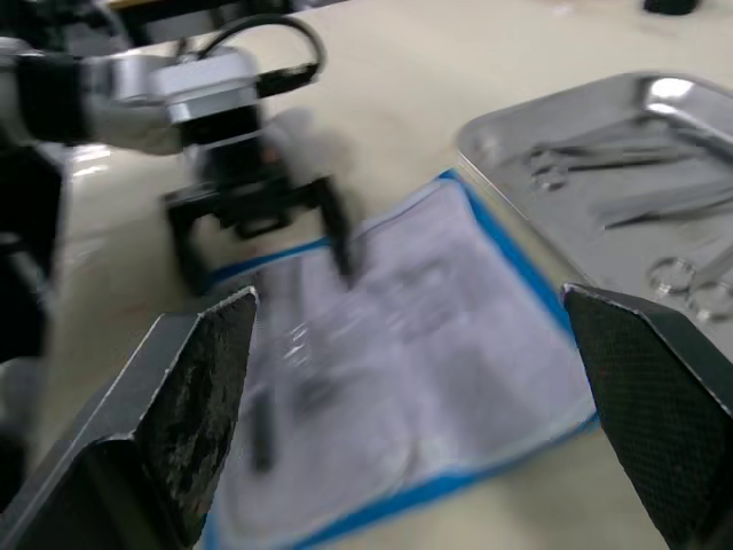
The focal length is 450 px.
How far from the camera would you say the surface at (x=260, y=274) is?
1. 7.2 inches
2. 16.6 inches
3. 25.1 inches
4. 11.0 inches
4. 11.0 inches
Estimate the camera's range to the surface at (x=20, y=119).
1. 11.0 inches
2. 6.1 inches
1. 11.0 inches
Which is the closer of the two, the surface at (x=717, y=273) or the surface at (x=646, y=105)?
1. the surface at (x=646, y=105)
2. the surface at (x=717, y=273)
2. the surface at (x=717, y=273)
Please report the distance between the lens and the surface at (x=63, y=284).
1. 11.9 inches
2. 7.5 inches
1. 11.9 inches
